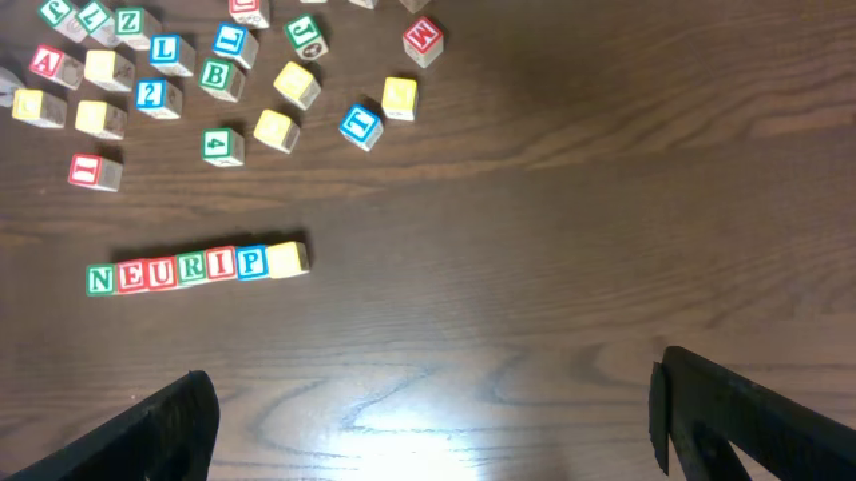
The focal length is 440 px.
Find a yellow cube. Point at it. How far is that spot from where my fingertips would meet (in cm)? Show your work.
Where the fingertips would meet: pixel (422, 397), depth ≈ 9.5 cm
Yellow cube: pixel (286, 254), depth ≈ 41.2 cm
Ahead = object depth - fingertip depth = 41.2 - 9.5 = 31.7 cm
Right of the fingertips ≈ -13.0 cm
Down from the fingertips ≈ -1.9 cm
Straight-line distance = √(ahead² + right² + down²) = √(31.7² + (-13.0)² + (-1.9)²) = 34.3 cm
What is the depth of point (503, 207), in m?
0.435
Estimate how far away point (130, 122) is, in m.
0.466
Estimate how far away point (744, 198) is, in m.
0.422
